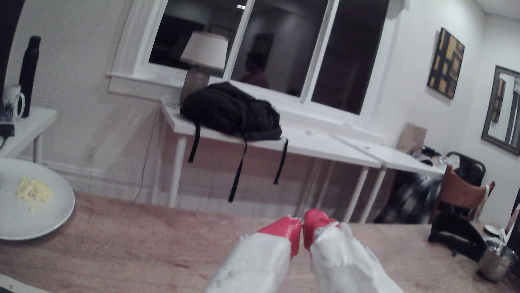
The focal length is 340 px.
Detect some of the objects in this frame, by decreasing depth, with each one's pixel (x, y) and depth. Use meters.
1. framed wall art: [443, 78]; 2.726 m
2. framed mirror: [501, 129]; 2.692 m
3. table lamp: [203, 50]; 1.614 m
4. brown chair: [454, 191]; 1.599 m
5. black backpack: [223, 108]; 1.412 m
6. black cap: [34, 41]; 0.744 m
7. black bottle: [31, 56]; 0.742 m
8. metal cup: [498, 259]; 0.564 m
9. scrambled egg: [36, 190]; 0.389 m
10. white plate: [17, 222]; 0.312 m

